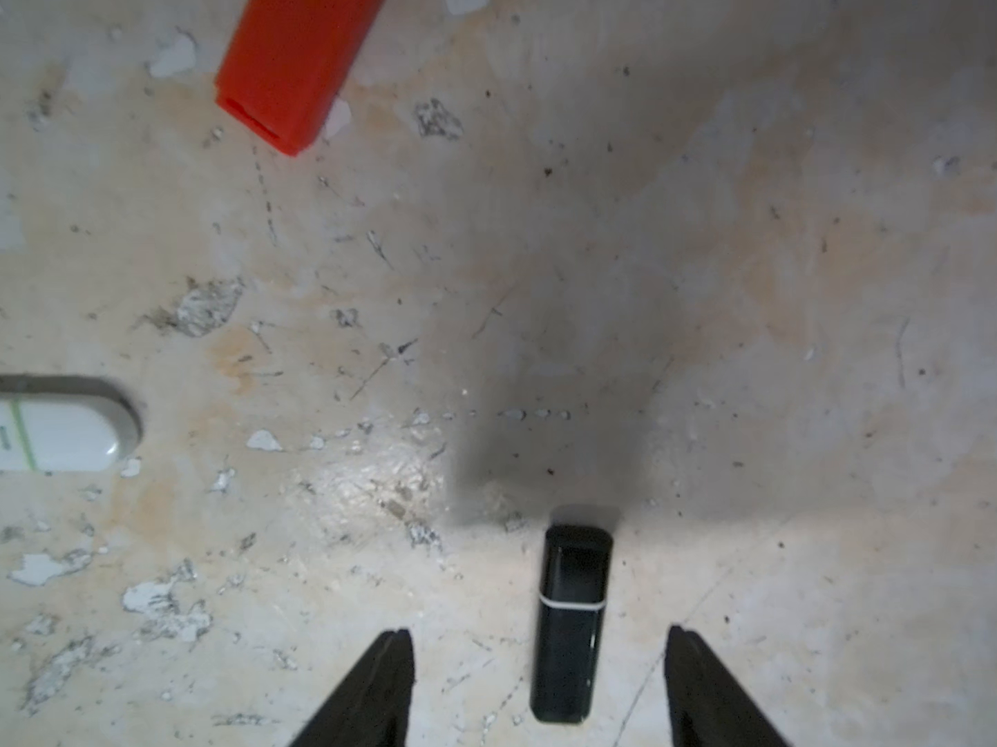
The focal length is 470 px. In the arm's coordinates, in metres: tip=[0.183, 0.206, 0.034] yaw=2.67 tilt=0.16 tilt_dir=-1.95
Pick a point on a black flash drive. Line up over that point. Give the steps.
Black flash drive: at (575, 574)
Spot straight below the gripper: (522, 566)
Error right in the image ≈ 0.013 m
Error up in the image ≈ 0.003 m
Image right, in the arm's axes = (cos(yaw), sin(yaw)) = (cos(2.67), sin(2.67)) = (-0.891, 0.454)
Image up, in the arm's axes = (-sin(yaw), cos(yaw)) = (-0.454, -0.891)
Move = error right × image right + error up × image up = 0.013 × (-0.891, 0.454) + 0.003 × (-0.454, -0.891) = (-0.013, 0.003) m
Goal = tip + move = (0.183, 0.206) + (-0.013, 0.003) = (0.170, 0.209) m
Length of the move = √((-0.013)² + 0.003²) = 0.013 m
Lined up before the move (within 0.02 m)? 0.013 < 0.02, so yes
